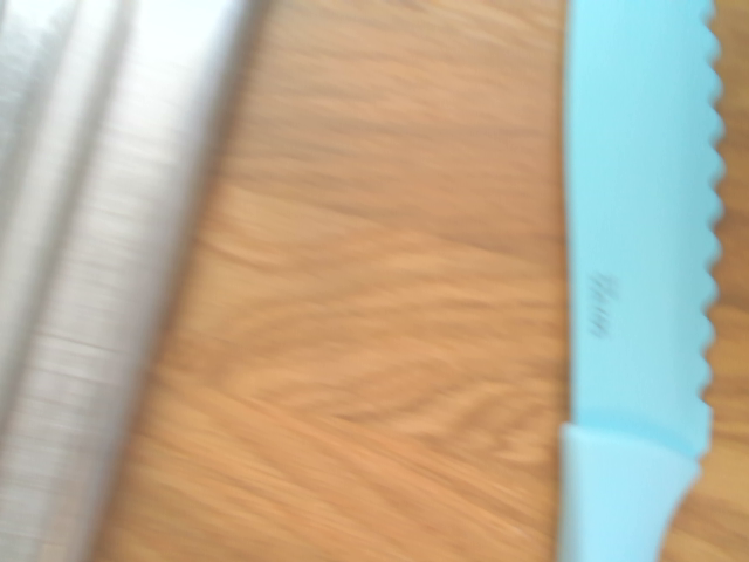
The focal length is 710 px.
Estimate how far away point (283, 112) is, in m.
0.18
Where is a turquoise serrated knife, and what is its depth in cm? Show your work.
Pixel: (644, 129)
Edges: (571, 280), (713, 282)
Span in the image = sqrt((713 - 571)**2 + (282 - 280)**2) = 142 px
Real span ~ 3.6 cm
Depth = focal length * real span / span in the image = 710 * 3.6 / 142 = 18.0 cm
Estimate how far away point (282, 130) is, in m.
0.18
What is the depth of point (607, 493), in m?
0.18
